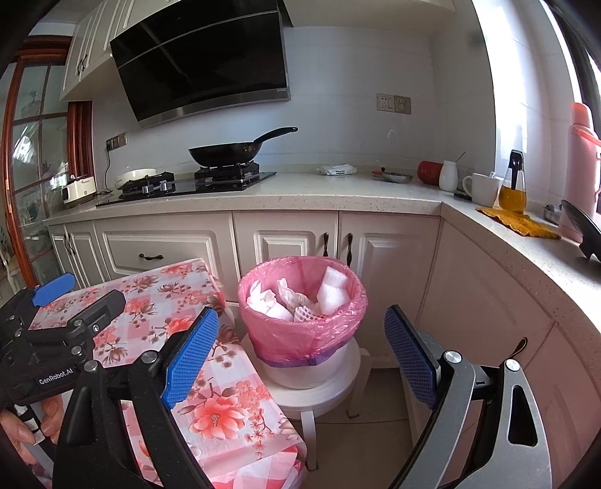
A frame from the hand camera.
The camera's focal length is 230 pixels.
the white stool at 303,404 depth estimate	40.2 centimetres
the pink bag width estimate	21.5 centimetres
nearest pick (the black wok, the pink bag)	The pink bag
